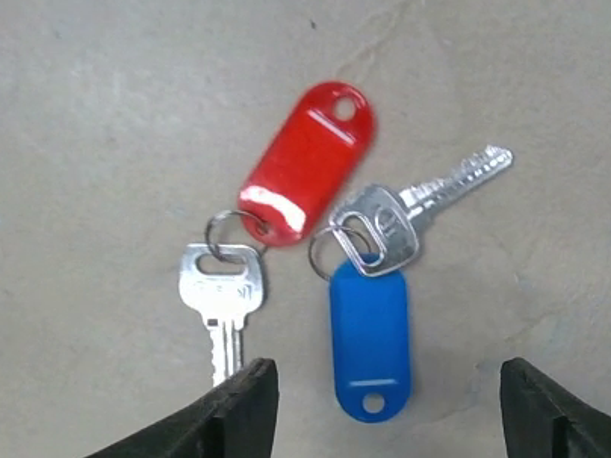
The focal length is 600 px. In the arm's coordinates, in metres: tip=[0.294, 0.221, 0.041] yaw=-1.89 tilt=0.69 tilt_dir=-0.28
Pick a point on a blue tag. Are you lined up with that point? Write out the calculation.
Blue tag: pixel (368, 307)
Spot straight below the gripper: (391, 349)
Offset right in the picture ~ -0.007 m
Offset up in the picture ~ 0.011 m
Picture right, in the arm's axes = (cos(yaw), sin(yaw)) = (cos(-1.89), sin(-1.89)) = (-0.314, -0.949)
Picture up, in the arm's axes = (-sin(yaw), cos(yaw)) = (0.949, -0.314)
Move = offset right * picture right + offset up * picture up = -0.007 * (-0.314, -0.949) + 0.011 * (0.949, -0.314) = (0.013, 0.003) m
Target = tip + move = (0.294, 0.221) + (0.013, 0.003) = (0.307, 0.224) m
Distance to move = sqrt(0.013**2 + 0.003**2) = 0.013 m
Lined up (within 0.02 m)? 0.013 < 0.02, so yes
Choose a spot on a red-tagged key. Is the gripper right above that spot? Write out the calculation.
Red-tagged key: pixel (327, 133)
Spot straight below the gripper: (391, 349)
Offset right in the picture ~ -0.017 m
Offset up in the picture ~ 0.060 m
Picture right, in the arm's axes = (cos(yaw), sin(yaw)) = (cos(-1.89), sin(-1.89)) = (-0.314, -0.949)
Picture up, in the arm's axes = (-sin(yaw), cos(yaw)) = (0.949, -0.314)
Move = offset right * picture right + offset up * picture up = -0.017 * (-0.314, -0.949) + 0.060 * (0.949, -0.314) = (0.062, -0.003) m
Target = tip + move = (0.294, 0.221) + (0.062, -0.003) = (0.356, 0.218) m
Distance to move = sqrt(0.062**2 + (-0.003)**2) = 0.062 m
Lined up (within 0.02 m)? 0.062 >= 0.02, so no
